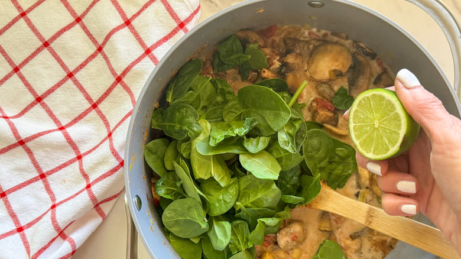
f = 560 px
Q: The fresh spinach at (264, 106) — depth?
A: 45.5 cm.
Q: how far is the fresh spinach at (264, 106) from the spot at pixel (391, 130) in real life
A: 10.3 cm.
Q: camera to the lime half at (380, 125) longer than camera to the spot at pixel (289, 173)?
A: No.
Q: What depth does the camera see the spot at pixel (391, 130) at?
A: 40.4 cm.
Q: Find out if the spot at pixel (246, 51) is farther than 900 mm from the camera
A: No.
